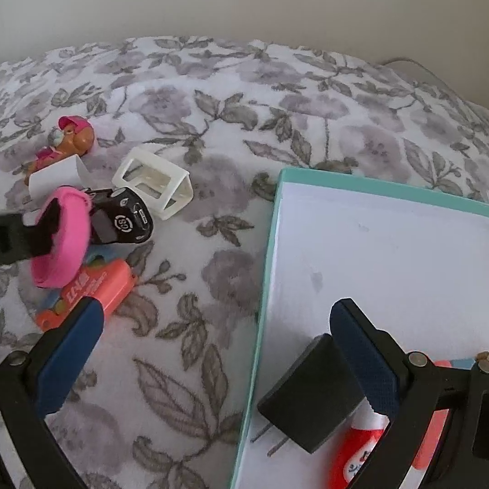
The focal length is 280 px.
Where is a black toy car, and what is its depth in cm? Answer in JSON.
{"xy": [122, 222], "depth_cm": 15.3}
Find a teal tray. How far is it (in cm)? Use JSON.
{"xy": [410, 193], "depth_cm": 16.6}
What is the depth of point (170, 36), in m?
0.40
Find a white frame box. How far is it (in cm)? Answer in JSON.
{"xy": [154, 184], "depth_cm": 19.0}
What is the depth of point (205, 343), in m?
0.15
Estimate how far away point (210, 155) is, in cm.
21.2
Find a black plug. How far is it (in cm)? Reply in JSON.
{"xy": [305, 398], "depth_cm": 10.5}
